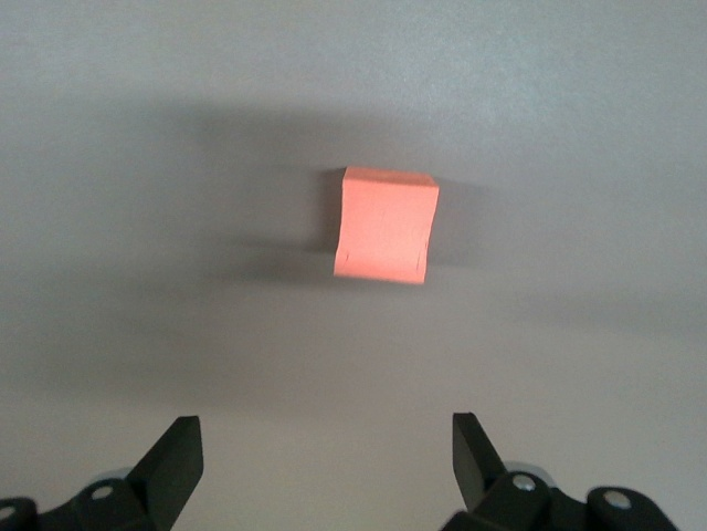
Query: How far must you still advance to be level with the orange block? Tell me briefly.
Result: Roughly 4.8 in.
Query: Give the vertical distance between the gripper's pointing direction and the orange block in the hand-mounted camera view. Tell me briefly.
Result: About 3.4 in up.
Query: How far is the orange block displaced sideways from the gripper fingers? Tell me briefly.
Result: My estimate is 1.3 in to the right.
